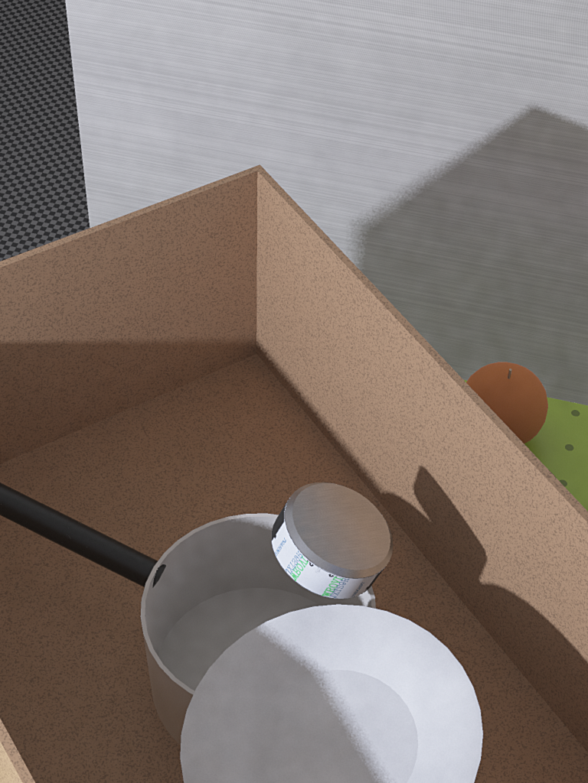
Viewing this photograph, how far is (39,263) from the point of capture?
1.12 m

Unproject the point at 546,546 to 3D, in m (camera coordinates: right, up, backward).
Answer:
(0.176, -0.108, -1.010)

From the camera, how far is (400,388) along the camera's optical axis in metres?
1.11

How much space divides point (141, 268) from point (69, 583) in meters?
0.26

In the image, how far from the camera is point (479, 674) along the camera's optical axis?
112.1 centimetres

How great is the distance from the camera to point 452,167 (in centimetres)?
155.8

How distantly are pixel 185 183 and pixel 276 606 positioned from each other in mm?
675

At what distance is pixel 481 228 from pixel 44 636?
0.73 m

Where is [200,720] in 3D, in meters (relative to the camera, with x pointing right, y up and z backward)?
(-0.062, -0.221, -0.971)

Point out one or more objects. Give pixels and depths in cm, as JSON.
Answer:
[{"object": "can", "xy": [331, 540], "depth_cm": 102.7}]

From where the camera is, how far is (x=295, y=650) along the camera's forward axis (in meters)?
1.00

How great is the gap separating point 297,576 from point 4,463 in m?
0.35

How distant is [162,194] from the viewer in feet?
5.57

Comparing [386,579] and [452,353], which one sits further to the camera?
[452,353]

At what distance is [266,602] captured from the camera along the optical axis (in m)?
1.16

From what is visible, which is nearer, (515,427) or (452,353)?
(515,427)

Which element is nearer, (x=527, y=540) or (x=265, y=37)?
(x=527, y=540)

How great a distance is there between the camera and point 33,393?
121.5cm
